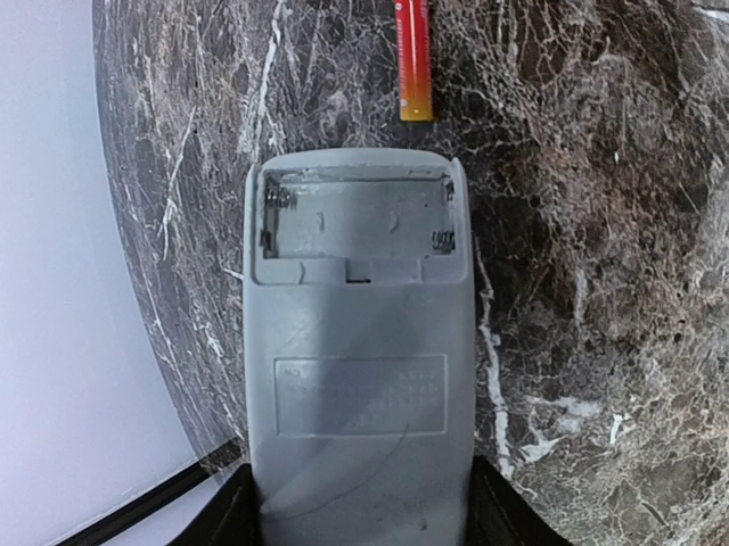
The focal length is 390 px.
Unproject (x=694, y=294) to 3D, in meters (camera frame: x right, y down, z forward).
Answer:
(0.092, 0.005, 0.078)

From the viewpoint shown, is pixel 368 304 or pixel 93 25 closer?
pixel 368 304

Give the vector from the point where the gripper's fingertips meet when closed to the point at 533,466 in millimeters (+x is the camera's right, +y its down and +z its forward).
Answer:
(70, 24, 42)

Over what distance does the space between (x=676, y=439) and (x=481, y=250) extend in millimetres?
95

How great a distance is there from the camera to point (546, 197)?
0.101 meters

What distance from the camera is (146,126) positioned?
0.273 metres

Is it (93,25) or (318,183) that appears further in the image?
(93,25)

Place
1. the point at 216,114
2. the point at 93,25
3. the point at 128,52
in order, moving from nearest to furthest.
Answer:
the point at 216,114 → the point at 128,52 → the point at 93,25

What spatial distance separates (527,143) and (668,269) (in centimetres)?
5.3

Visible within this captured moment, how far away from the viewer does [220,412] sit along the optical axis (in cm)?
38.5

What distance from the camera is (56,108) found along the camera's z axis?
1.148 ft

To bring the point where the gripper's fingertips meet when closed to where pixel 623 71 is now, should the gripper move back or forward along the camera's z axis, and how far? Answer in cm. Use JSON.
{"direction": "back", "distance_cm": 2.0}

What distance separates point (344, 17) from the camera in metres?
0.122

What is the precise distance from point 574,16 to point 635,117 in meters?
0.031

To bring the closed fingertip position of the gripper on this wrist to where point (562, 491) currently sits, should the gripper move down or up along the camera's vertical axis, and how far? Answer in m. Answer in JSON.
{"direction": "down", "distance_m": 0.035}

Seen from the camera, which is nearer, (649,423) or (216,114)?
(649,423)

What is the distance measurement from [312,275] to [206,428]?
0.470 meters

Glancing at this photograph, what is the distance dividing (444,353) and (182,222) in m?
0.250

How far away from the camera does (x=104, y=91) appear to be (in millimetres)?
337

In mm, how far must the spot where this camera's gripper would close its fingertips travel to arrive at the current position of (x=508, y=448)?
79

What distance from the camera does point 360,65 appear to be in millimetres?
126

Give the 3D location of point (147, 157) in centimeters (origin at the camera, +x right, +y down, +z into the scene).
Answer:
(-17.5, -9.9, 28.9)

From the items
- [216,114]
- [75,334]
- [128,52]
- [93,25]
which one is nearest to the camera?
[216,114]

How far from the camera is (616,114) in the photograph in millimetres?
79

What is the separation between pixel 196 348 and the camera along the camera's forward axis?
356mm

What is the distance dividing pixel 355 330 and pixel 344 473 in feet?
0.108

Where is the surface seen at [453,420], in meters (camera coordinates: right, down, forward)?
(0.022, 0.033, 0.081)
